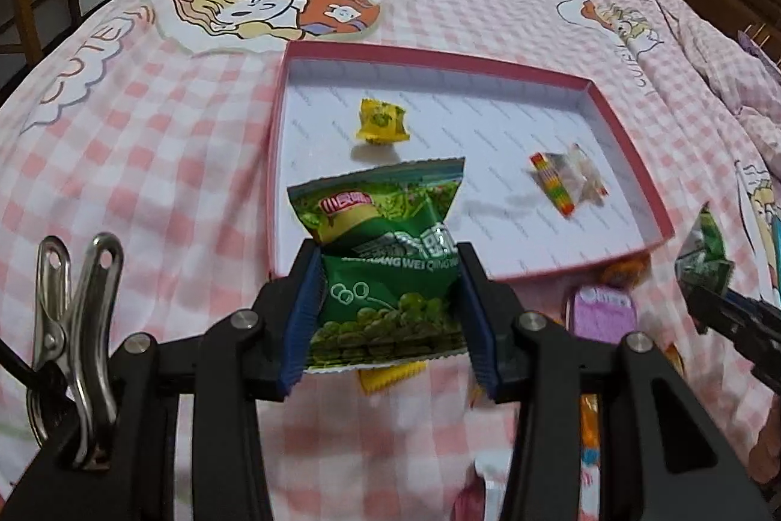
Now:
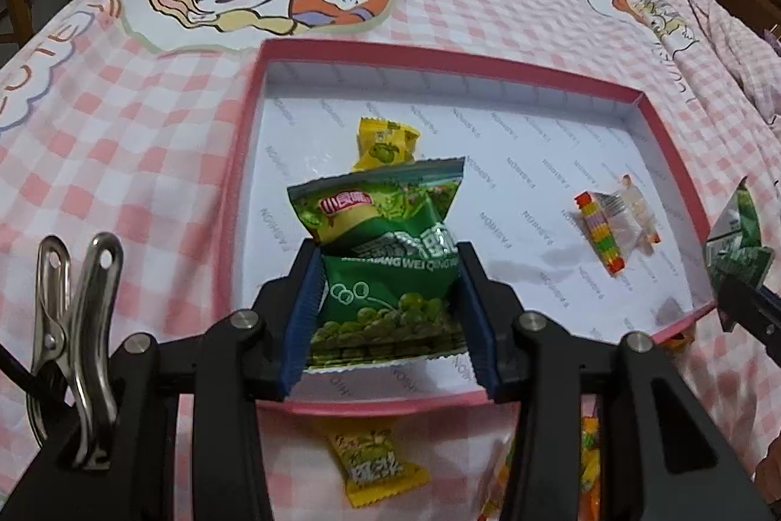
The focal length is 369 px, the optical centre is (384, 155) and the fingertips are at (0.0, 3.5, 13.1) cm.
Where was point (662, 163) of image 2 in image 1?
[610, 137]
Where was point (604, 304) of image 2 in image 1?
[559, 238]
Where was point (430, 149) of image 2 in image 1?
[414, 123]
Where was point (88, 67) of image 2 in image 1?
[133, 61]
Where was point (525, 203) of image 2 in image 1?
[490, 161]
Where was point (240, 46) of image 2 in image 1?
[260, 49]
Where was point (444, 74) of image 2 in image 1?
[425, 69]
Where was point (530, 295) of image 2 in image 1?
[497, 228]
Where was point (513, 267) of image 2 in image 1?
[481, 205]
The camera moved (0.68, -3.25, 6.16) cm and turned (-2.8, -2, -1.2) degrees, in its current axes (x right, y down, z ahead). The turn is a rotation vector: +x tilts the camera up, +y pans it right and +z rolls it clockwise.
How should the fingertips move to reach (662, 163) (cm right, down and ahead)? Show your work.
Same point in image 1: (610, 137)
Lens distortion: too large to triangulate
Estimated depth ≈ 21.8 cm
Right of the camera ≈ 20.9 cm
Down from the camera ≈ 0.6 cm
Offset = (right, down, depth) − fingertips = (20.9, 0.6, 21.8) − (0.0, 3.5, 13.1) = (20.9, -2.9, 8.7) cm
Between the fingers? no
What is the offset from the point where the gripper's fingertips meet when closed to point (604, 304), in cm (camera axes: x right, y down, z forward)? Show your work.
Same point in image 1: (559, 238)
Lens distortion: too large to triangulate
Estimated depth ≈ 16.3 cm
Right of the camera ≈ 12.0 cm
Down from the camera ≈ 8.1 cm
Offset = (right, down, depth) − fingertips = (12.0, 8.1, 16.3) − (0.0, 3.5, 13.1) = (12.0, 4.6, 3.2) cm
Between the fingers? no
